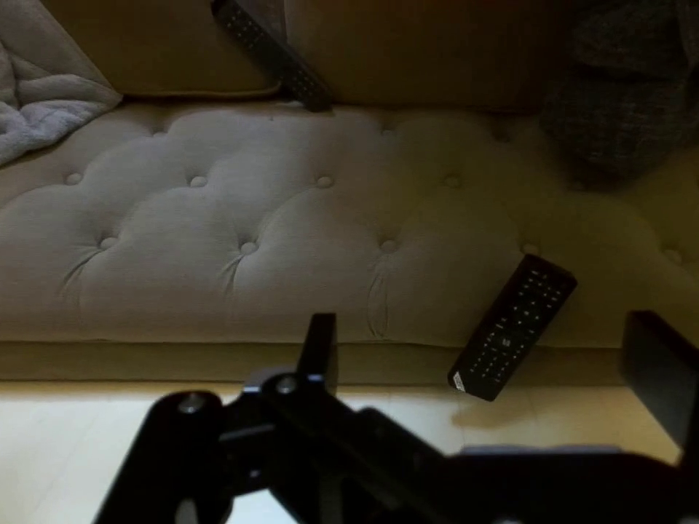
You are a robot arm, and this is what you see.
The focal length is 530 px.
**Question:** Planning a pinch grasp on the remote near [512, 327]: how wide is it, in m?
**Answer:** 0.058 m.

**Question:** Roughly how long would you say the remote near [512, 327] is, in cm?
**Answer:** 16.1 cm.

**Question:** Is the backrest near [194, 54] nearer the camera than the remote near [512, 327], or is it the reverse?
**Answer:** The remote.

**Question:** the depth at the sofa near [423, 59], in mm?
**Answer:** 700 mm.

